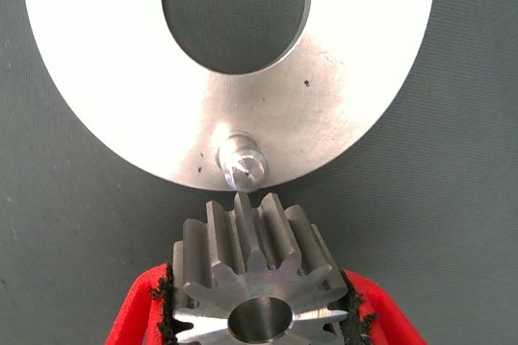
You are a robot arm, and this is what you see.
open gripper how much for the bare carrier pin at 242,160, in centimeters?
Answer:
1.4cm
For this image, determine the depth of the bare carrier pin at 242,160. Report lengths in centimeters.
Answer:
12.0cm
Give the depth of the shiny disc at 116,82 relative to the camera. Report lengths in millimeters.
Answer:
128mm
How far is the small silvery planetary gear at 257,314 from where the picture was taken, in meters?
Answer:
0.091m
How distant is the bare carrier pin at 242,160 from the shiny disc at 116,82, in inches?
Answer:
2.0in
